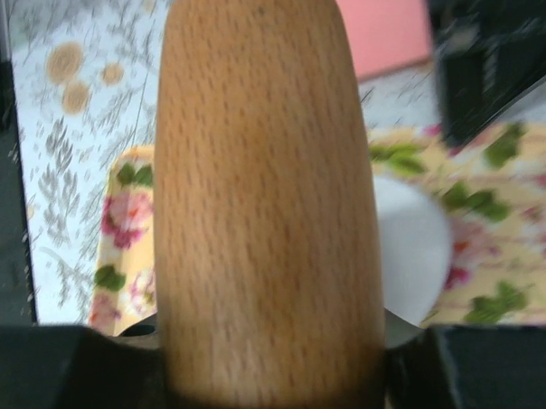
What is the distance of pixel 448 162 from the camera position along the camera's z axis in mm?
238

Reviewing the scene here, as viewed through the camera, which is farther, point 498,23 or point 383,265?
point 383,265

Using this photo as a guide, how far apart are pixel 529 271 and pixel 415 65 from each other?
0.480ft

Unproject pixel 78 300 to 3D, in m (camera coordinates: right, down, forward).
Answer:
(-0.146, 0.072, 0.291)

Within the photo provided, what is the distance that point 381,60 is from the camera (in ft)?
0.862

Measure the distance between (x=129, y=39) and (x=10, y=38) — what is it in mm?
137

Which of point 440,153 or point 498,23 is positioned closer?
point 498,23

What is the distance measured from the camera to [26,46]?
365mm

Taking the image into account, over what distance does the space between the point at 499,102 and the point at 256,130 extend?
19.6cm

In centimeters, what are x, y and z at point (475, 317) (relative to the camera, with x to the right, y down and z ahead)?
(11.3, 6.3, 21.5)

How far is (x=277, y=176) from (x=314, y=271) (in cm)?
1.2

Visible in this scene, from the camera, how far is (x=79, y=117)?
32.9 cm

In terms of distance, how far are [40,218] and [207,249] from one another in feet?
1.073

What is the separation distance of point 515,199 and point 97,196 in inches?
11.44

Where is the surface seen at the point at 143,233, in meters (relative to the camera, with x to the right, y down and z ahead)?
(-0.094, 0.021, 0.284)

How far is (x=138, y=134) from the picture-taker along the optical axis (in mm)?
309

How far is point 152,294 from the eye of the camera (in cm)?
27.1

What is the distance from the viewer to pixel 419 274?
22.0cm

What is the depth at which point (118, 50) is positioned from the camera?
334mm

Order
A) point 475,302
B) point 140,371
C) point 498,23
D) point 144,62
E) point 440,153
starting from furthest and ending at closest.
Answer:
point 144,62
point 440,153
point 475,302
point 498,23
point 140,371

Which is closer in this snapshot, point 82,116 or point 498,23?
point 498,23

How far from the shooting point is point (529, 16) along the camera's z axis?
0.151 metres

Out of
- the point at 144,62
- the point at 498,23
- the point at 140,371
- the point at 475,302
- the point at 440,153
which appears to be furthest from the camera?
the point at 144,62
